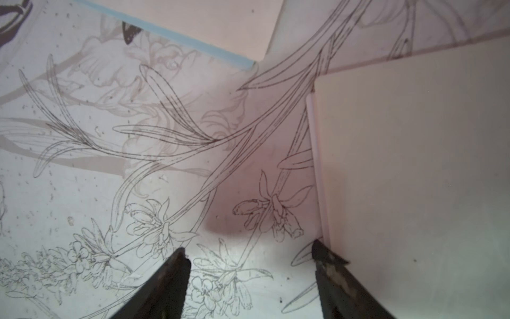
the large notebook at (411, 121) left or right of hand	right
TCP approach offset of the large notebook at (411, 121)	0.02 metres
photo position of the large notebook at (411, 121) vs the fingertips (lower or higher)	higher
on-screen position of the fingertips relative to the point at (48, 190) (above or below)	below
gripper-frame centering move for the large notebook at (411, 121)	right by 0.07 metres / up by 0.06 metres
